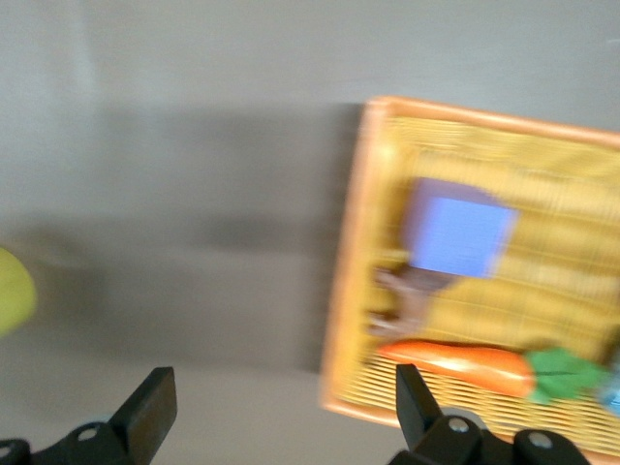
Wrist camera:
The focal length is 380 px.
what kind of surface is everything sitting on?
a plain grey surface
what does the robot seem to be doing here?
It seems to be moving objects into or out of a basket.
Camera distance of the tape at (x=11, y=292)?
39.5 cm from the camera.
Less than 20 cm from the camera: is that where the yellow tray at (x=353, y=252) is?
No.
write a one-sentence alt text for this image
A blurry wrist-camera view of a black gripper near a woven basket holding a toy carrot, a blue block and other items.
